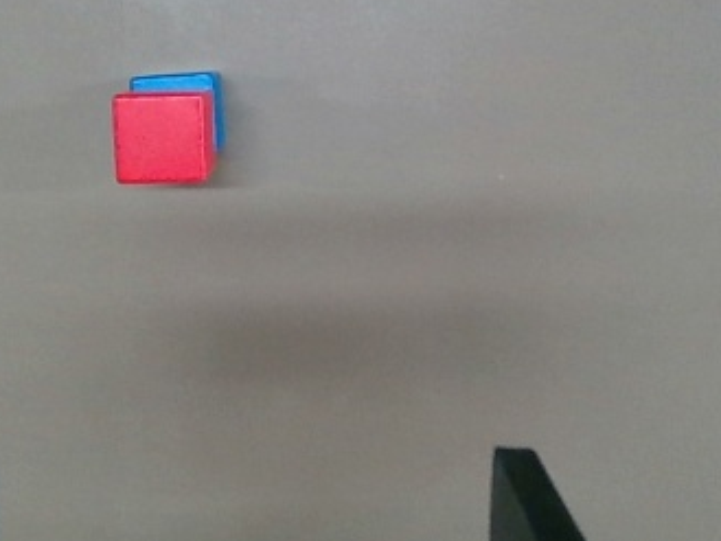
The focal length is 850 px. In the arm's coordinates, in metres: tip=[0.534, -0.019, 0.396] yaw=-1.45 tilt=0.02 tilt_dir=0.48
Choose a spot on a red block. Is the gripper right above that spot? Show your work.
Red block: at (165, 143)
Spot straight below the gripper: (288, 188)
Error right in the picture ≈ -0.064 m
Error up in the picture ≈ 0.039 m
Picture right, in the arm's axes = (cos(yaw), sin(yaw)) = (cos(-1.45), sin(-1.45)) = (0.121, -0.993)
Picture up, in the arm's axes = (-sin(yaw), cos(yaw)) = (0.993, 0.121)
Move = error right × picture right + error up × picture up = -0.064 × (0.121, -0.993) + 0.039 × (0.993, 0.121) = (0.031, 0.068) m
Target = tip + move = (0.534, -0.019) + (0.031, 0.068) = (0.565, 0.049) m
Distance to move = √(0.031² + 0.068²) = 0.075 m
Lined up (within 0.02 m)? 0.075 ≥ 0.02, so no
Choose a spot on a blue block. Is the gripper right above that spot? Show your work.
Blue block: at (165, 82)
Spot straight below the gripper: (288, 188)
Error right in the picture ≈ -0.071 m
Error up in the picture ≈ 0.072 m
Picture right, in the arm's axes = (cos(yaw), sin(yaw)) = (cos(-1.45), sin(-1.45)) = (0.121, -0.993)
Picture up, in the arm's axes = (-sin(yaw), cos(yaw)) = (0.993, 0.121)
Move = error right × picture right + error up × picture up = -0.071 × (0.121, -0.993) + 0.072 × (0.993, 0.121) = (0.063, 0.079) m
Target = tip + move = (0.534, -0.019) + (0.063, 0.079) = (0.597, 0.060) m
Distance to move = √(0.063² + 0.079²) = 0.101 m
Lined up (within 0.02 m)? 0.101 ≥ 0.02, so no
